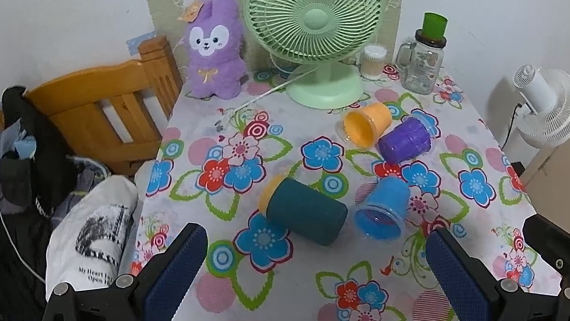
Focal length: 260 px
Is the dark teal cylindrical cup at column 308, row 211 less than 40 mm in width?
Nope.
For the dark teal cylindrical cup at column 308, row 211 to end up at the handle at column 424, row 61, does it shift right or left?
right
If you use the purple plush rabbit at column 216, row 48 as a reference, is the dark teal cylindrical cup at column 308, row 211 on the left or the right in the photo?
right
